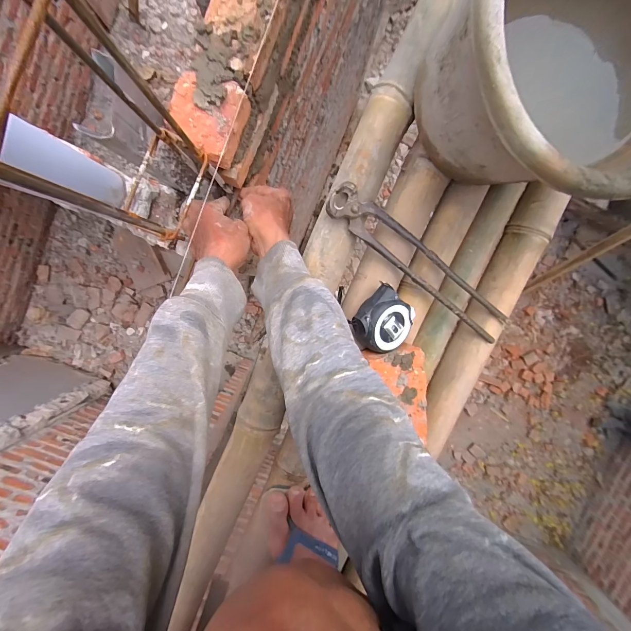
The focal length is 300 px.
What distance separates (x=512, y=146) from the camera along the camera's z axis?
0.749 ft

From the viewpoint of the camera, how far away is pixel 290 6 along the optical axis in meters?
0.390

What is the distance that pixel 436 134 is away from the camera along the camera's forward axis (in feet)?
1.116

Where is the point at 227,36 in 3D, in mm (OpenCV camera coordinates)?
(-104, -332, 355)

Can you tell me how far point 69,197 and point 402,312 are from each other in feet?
1.148

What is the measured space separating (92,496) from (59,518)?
0.82 inches

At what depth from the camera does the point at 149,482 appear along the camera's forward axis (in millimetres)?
227

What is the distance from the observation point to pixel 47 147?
362 millimetres

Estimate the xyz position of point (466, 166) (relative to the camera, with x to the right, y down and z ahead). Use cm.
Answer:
(17.2, -17.0, 34.1)

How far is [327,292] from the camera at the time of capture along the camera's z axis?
0.353 meters

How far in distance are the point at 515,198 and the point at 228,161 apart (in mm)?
411

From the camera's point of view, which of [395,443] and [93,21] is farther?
[395,443]

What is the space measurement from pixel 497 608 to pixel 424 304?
1.123 feet

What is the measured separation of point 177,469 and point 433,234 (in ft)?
1.374

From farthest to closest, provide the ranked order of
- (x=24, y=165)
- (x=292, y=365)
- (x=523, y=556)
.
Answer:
(x=24, y=165)
(x=292, y=365)
(x=523, y=556)

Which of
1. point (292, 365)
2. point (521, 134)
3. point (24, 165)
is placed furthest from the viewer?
point (24, 165)

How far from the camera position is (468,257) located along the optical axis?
1.476 feet

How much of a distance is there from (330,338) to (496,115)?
0.227 meters

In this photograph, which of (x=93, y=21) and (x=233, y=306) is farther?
(x=233, y=306)

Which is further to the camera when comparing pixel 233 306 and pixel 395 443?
pixel 233 306

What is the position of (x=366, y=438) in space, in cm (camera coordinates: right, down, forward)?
(4.2, 10.2, 24.7)

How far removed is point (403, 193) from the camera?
41.0 centimetres

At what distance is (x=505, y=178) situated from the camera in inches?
13.25
